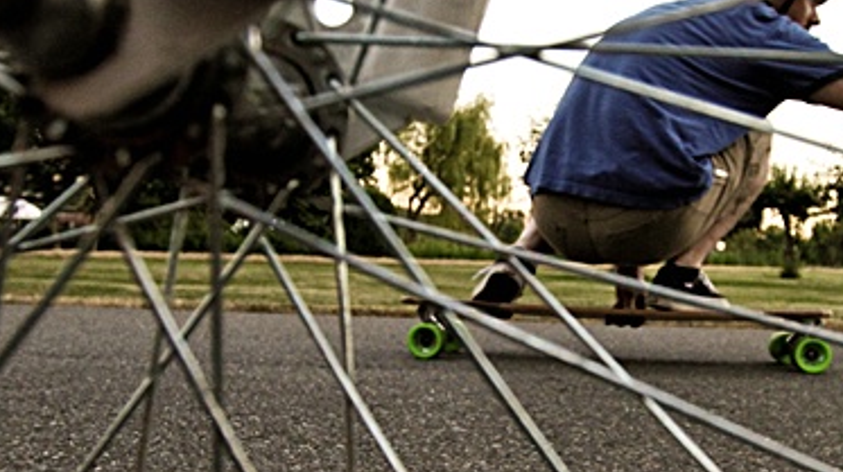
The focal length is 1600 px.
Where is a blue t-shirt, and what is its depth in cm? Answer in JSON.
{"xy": [663, 132], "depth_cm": 404.0}
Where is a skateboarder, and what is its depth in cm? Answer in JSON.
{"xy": [694, 156], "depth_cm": 396.7}
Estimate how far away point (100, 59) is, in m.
1.669
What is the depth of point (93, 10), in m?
1.644
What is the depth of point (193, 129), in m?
1.761
